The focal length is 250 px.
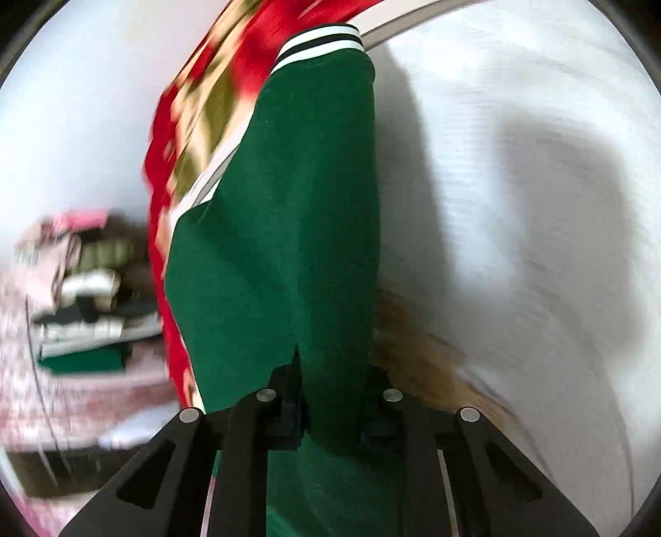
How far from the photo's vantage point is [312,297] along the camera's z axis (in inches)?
3.28

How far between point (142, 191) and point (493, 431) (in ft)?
4.739

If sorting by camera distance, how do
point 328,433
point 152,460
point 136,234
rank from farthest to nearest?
1. point 136,234
2. point 328,433
3. point 152,460

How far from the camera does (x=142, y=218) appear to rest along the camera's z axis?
119.3 cm

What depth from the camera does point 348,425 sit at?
0.253 ft

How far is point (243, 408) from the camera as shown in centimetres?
6.7

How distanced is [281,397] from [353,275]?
0.153ft

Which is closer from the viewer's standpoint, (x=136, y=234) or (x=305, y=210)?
(x=305, y=210)

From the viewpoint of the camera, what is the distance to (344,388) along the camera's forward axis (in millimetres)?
78

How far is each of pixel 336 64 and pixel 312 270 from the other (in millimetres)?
95

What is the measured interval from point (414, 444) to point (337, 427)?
3.2 cm

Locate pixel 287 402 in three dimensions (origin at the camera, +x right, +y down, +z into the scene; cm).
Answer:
(-1.3, 3.9, 7.4)

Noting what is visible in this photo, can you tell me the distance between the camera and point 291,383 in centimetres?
8.3

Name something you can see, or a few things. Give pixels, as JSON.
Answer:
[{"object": "striped cuff", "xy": [318, 39]}, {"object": "green garment", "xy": [288, 206]}, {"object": "quilt", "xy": [516, 165]}]

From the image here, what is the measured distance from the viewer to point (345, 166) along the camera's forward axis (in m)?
0.083

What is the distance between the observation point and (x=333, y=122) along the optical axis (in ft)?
0.276

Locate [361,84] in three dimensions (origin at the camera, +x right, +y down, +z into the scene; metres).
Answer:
(0.014, -0.082, 0.082)

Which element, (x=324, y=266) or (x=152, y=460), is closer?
(x=152, y=460)
